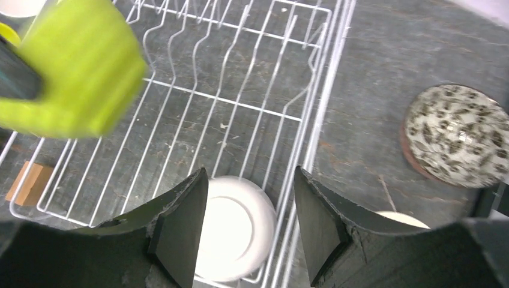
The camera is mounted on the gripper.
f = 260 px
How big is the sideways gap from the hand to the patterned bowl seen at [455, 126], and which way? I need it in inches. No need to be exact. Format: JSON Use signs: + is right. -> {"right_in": 10}
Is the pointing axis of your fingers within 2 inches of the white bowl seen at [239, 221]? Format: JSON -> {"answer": false}
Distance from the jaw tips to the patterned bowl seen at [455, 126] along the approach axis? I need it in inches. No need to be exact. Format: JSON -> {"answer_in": 5}
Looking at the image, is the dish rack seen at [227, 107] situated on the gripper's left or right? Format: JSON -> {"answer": "left"}
